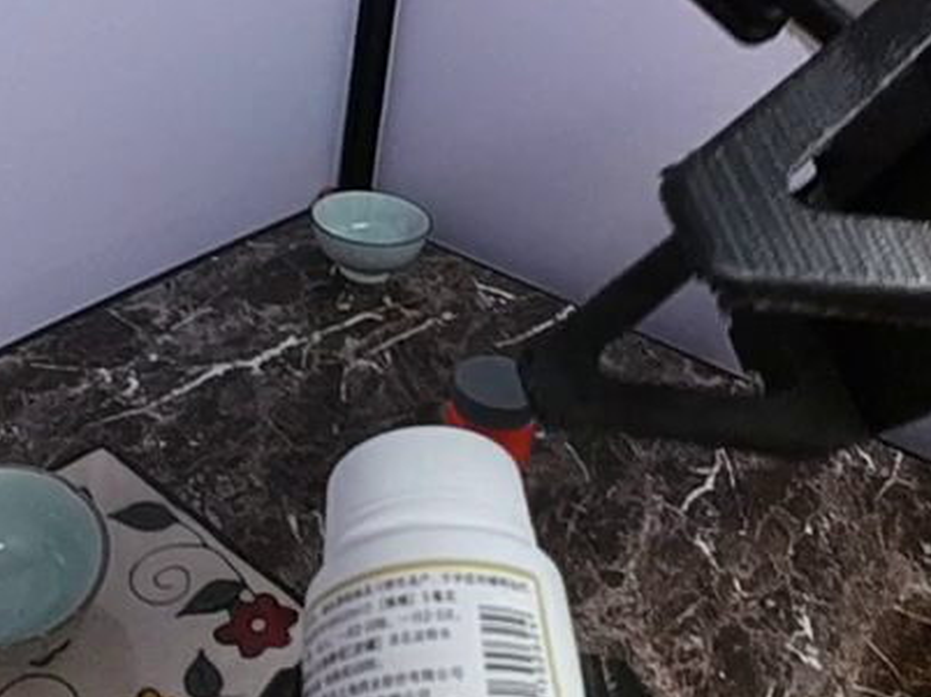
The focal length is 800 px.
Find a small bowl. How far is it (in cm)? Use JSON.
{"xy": [371, 230], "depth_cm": 75.6}
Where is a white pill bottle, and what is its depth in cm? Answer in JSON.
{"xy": [443, 691], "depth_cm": 7.1}
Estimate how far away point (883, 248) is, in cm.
8.6
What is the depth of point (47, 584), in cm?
35.9
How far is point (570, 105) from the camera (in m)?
0.780
